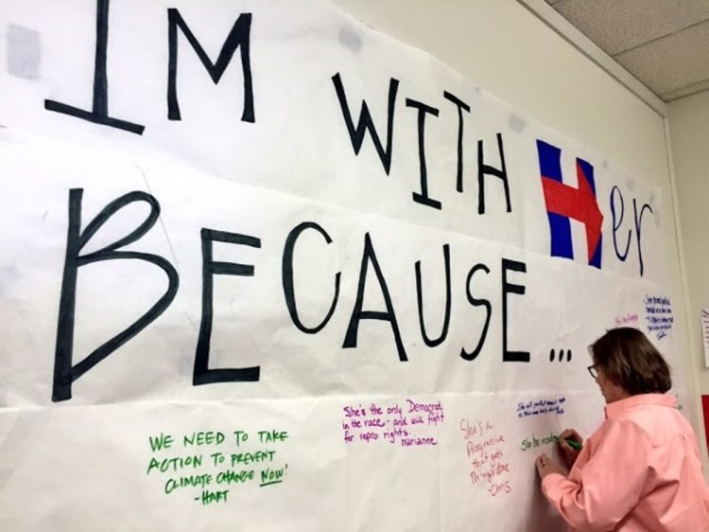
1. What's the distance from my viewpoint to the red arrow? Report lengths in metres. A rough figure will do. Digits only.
3.3
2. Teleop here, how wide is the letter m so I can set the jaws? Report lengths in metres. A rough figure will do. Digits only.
0.2
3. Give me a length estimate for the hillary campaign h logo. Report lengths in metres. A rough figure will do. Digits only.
0.4
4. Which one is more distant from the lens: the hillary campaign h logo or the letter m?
hillary campaign h logo
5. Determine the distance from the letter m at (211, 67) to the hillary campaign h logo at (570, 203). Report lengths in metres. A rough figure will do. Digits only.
1.5
